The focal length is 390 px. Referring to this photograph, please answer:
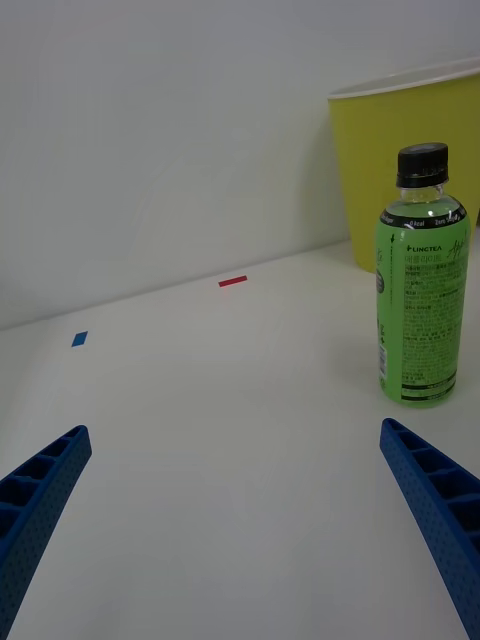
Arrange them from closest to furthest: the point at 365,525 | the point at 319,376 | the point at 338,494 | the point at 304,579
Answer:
the point at 304,579, the point at 365,525, the point at 338,494, the point at 319,376

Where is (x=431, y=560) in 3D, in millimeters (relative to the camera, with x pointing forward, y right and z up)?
(227, 113, -139)

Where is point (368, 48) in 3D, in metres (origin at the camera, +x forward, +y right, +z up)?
(0.529, 0.177, 0.372)

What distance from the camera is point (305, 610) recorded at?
218 mm

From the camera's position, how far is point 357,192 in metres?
0.500

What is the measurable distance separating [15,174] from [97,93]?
0.530 ft

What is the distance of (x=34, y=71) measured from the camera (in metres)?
0.487

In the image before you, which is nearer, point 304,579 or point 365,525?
point 304,579

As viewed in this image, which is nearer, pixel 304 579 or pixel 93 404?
pixel 304 579

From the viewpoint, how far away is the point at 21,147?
1.735ft

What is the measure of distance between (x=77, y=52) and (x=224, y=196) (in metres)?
0.257

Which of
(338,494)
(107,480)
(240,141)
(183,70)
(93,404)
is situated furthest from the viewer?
(240,141)

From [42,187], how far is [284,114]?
1.183 feet

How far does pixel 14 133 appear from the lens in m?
0.519

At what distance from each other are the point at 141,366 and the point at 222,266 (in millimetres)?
248

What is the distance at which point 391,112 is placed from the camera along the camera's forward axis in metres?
0.408

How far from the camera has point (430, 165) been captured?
243 mm

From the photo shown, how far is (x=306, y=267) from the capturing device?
0.613 m

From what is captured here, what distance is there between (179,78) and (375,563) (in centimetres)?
56.6

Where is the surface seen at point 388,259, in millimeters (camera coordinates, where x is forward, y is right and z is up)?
(278, 106, 44)

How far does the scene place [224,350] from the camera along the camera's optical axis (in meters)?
0.473

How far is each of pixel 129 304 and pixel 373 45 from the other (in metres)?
0.514
